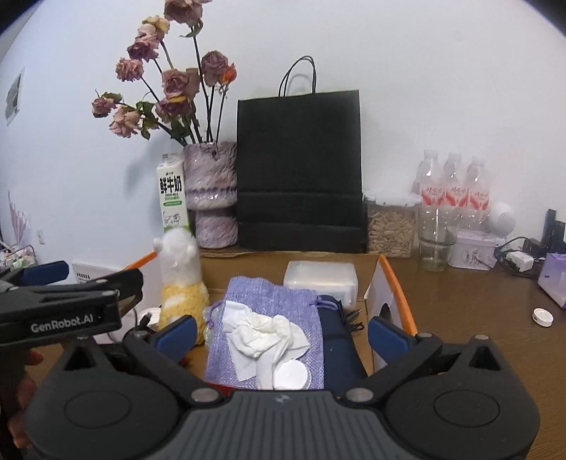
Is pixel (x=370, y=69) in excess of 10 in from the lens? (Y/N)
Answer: Y
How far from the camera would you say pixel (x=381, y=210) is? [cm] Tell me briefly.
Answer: The z-distance from the camera to pixel (x=381, y=210) is 47.4 cm.
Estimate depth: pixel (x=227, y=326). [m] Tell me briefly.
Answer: From where the picture was taken, pixel (x=227, y=326) is about 0.208 m away.
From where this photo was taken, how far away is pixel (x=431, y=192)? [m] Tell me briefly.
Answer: From the viewpoint of this photo, pixel (x=431, y=192) is 0.476 m away.
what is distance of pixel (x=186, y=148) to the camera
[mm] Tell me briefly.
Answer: The camera sees pixel (x=186, y=148) at a depth of 523 mm.
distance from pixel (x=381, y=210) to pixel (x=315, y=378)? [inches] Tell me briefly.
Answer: The real-world distance between pixel (x=381, y=210) and pixel (x=315, y=378) is approximately 15.0 in.
